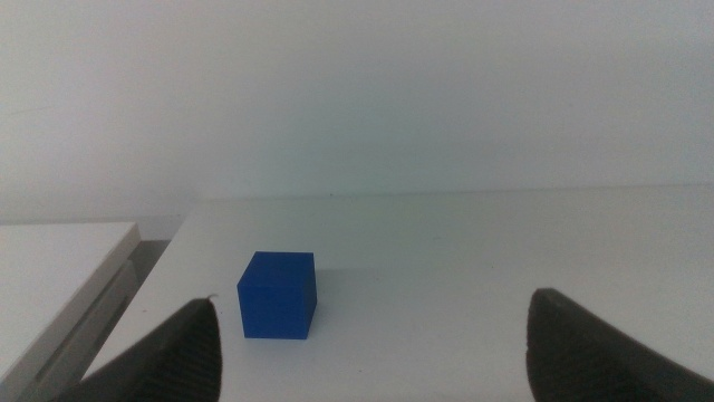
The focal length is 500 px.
Does reaching the blue cube mean moving the hand left or right? I'd say left.
What depth does the camera see the blue cube at? In meters, please. Round it. Depth: 0.38 m.
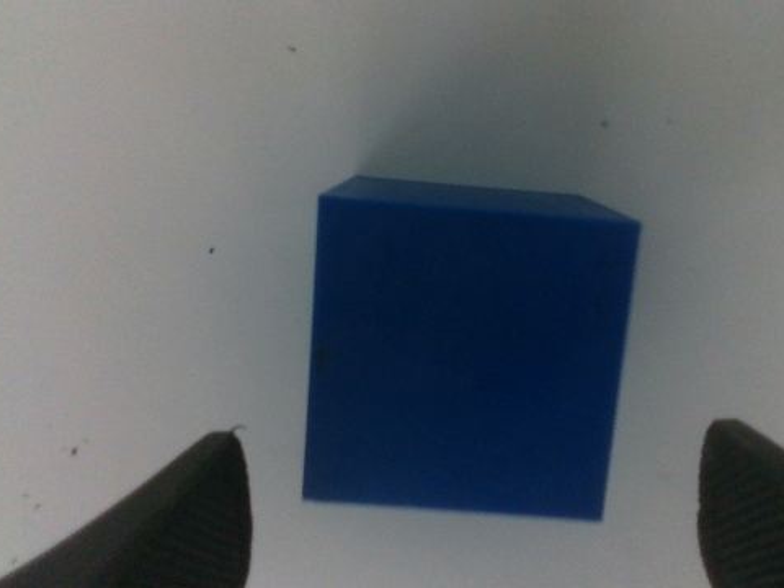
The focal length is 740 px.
What depth does the camera see the blue cube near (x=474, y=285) at? In meters, please. Round it. Depth: 0.12 m.
